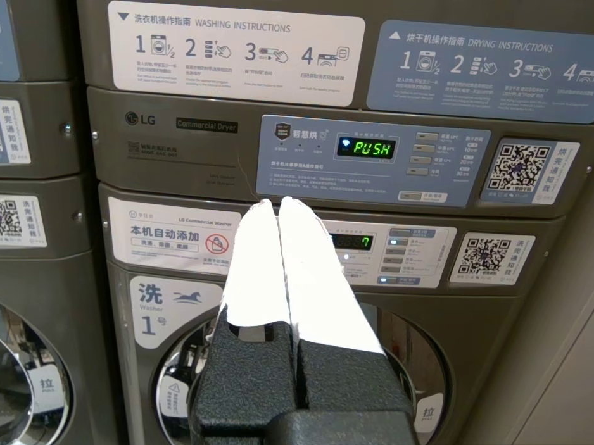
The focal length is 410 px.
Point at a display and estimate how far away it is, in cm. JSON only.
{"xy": [352, 146], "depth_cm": 49.9}
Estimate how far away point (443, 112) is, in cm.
47.7
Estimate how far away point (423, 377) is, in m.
0.712
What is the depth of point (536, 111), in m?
0.481
